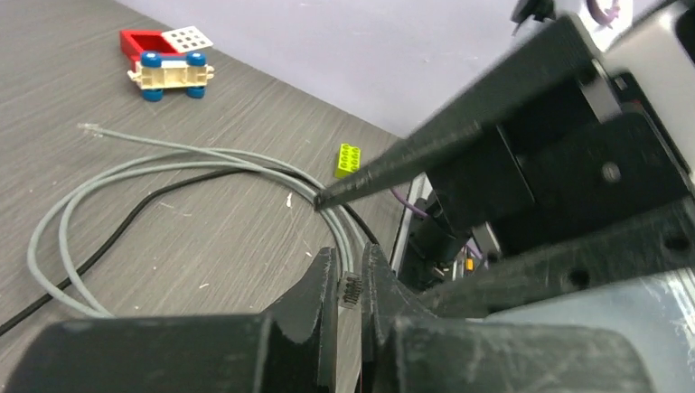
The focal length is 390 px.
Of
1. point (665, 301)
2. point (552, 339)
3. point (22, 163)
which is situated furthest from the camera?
point (665, 301)

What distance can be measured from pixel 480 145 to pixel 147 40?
62.2 cm

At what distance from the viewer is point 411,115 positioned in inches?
28.77

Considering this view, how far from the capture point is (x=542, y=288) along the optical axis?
0.143 m

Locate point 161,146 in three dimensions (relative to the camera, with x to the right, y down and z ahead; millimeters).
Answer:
(-238, -63, 503)

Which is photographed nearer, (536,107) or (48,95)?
(536,107)

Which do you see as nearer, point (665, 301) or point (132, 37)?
point (132, 37)

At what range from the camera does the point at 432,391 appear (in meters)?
0.030

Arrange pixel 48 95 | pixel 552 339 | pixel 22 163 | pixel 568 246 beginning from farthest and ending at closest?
pixel 48 95
pixel 22 163
pixel 568 246
pixel 552 339

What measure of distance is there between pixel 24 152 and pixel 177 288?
0.237 meters

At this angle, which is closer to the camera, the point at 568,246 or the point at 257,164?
the point at 568,246

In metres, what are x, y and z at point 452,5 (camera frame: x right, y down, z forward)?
(0.163, -0.296, 0.609)

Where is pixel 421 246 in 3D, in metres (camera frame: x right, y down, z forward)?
(0.096, 0.065, 0.503)

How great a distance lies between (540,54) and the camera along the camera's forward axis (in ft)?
0.479

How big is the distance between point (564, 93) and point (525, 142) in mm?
25

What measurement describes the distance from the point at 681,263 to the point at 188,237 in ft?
1.339

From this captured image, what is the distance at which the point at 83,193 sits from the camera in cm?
40.0

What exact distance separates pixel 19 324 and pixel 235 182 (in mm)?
258

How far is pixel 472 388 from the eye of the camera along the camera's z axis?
0.097 feet

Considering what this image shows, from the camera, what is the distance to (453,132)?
0.513ft

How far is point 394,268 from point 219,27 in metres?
0.559

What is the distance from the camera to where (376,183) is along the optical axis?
0.539ft

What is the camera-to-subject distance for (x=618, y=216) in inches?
5.86
